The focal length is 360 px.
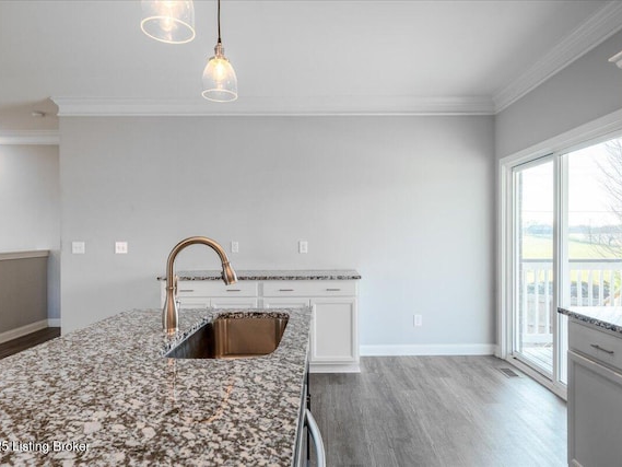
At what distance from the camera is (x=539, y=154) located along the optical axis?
10.2ft

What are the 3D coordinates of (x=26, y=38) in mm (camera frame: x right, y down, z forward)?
(-2063, -1414, 2680)

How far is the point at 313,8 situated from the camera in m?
2.28

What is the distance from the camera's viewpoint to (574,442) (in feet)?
5.74

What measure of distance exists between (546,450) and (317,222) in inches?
101

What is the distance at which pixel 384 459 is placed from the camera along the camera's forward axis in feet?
6.71

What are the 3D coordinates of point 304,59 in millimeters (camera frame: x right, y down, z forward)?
(-51, -1410, 2954)

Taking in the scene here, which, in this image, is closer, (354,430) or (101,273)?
(354,430)

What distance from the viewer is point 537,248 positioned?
3258 mm

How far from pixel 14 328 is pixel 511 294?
5.68m

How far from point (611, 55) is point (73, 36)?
143 inches

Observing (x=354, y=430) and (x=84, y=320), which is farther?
(x=84, y=320)

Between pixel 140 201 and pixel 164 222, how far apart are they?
0.33 metres

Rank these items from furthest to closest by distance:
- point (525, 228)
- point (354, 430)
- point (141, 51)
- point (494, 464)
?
point (525, 228)
point (141, 51)
point (354, 430)
point (494, 464)

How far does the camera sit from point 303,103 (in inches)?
148

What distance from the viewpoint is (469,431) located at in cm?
232

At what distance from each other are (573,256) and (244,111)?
128 inches

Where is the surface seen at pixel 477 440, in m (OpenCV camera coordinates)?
(1.02, 1.27, 2.22)

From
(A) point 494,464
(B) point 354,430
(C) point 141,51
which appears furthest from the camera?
(C) point 141,51

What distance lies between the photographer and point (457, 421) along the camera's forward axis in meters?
2.44

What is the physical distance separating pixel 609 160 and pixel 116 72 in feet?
12.8

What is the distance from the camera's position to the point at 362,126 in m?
3.81
